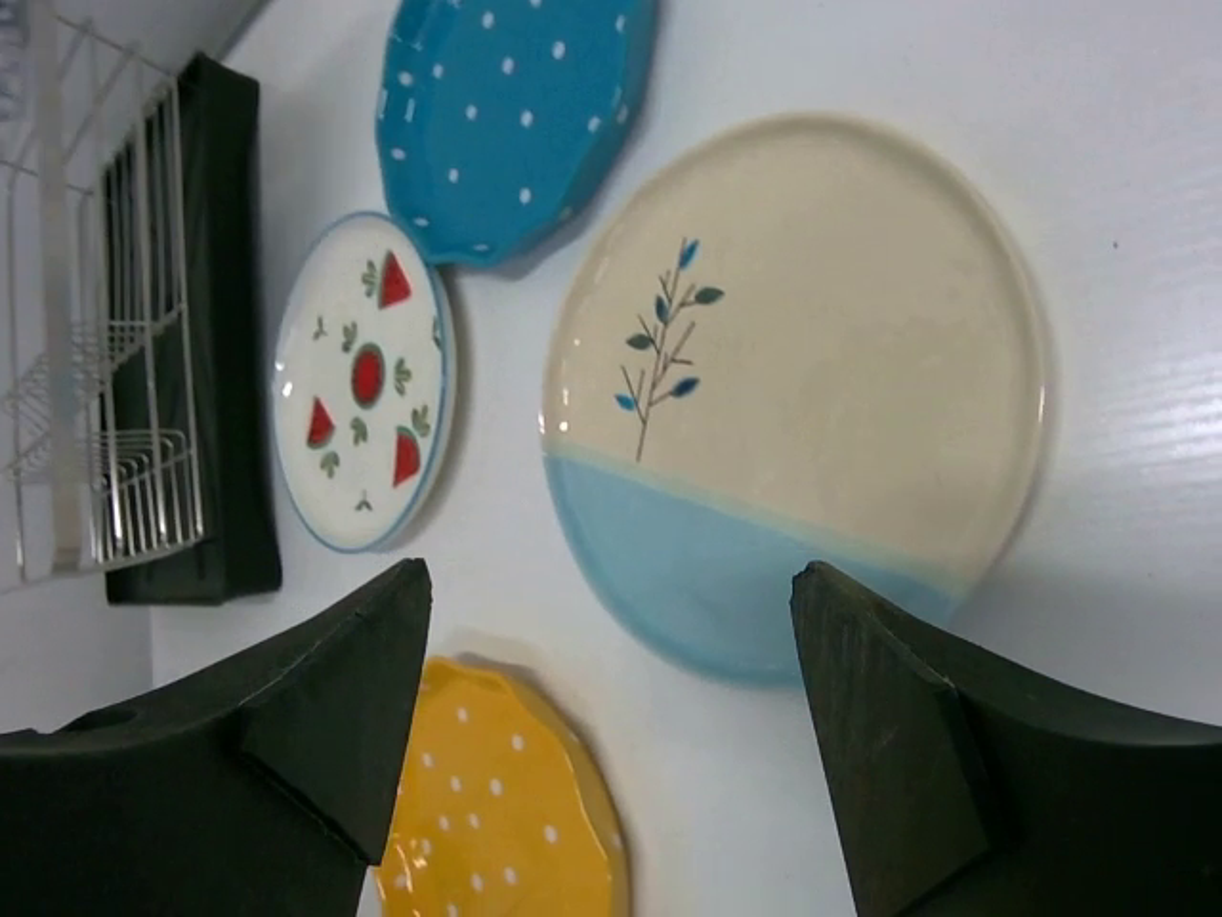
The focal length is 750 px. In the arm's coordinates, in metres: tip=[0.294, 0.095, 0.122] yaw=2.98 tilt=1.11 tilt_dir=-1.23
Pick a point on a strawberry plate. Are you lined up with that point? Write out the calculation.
Strawberry plate: pixel (363, 377)
Spot straight below the gripper: (889, 547)
Gap right in the image ≈ -0.330 m
Gap up in the image ≈ 0.094 m
Image right, in the arm's axes = (cos(yaw), sin(yaw)) = (cos(2.98), sin(2.98)) = (-0.987, 0.161)
Image up, in the arm's axes = (-sin(yaw), cos(yaw)) = (-0.161, -0.987)
Move = gap right * image right + gap up * image up = -0.330 * (-0.987, 0.161) + 0.094 * (-0.161, -0.987) = (0.311, -0.146) m
Target = tip + move = (0.294, 0.095) + (0.311, -0.146) = (0.605, -0.051) m
Length of the move = sqrt(0.311^2 + (-0.146)^2) = 0.344 m
Lined up (within 0.02 m)? 0.344 >= 0.02, so no
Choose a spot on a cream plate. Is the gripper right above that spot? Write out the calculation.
Cream plate: pixel (795, 373)
Spot straight below the gripper: (889, 547)
Gap right in the image ≈ -0.033 m
Gap up in the image ≈ 0.060 m
Image right, in the arm's axes = (cos(yaw), sin(yaw)) = (cos(2.98), sin(2.98)) = (-0.987, 0.161)
Image up, in the arm's axes = (-sin(yaw), cos(yaw)) = (-0.161, -0.987)
Move = gap right * image right + gap up * image up = -0.033 * (-0.987, 0.161) + 0.060 * (-0.161, -0.987) = (0.023, -0.065) m
Target = tip + move = (0.294, 0.095) + (0.023, -0.065) = (0.317, 0.030) m
Length of the move = sqrt(0.023^2 + (-0.065)^2) = 0.069 m
Lined up (within 0.02 m)? 0.069 >= 0.02, so no
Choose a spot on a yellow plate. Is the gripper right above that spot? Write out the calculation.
Yellow plate: pixel (506, 826)
Spot straight below the gripper: (889, 547)
Gap right in the image ≈ -0.197 m
Gap up in the image ≈ -0.145 m
Image right, in the arm's axes = (cos(yaw), sin(yaw)) = (cos(2.98), sin(2.98)) = (-0.987, 0.161)
Image up, in the arm's axes = (-sin(yaw), cos(yaw)) = (-0.161, -0.987)
Move = gap right * image right + gap up * image up = -0.197 * (-0.987, 0.161) + (-0.145) * (-0.161, -0.987) = (0.218, 0.111) m
Target = tip + move = (0.294, 0.095) + (0.218, 0.111) = (0.512, 0.206) m
Length of the move = sqrt(0.218^2 + 0.111^2) = 0.245 m
Lined up (within 0.02 m)? 0.245 >= 0.02, so no
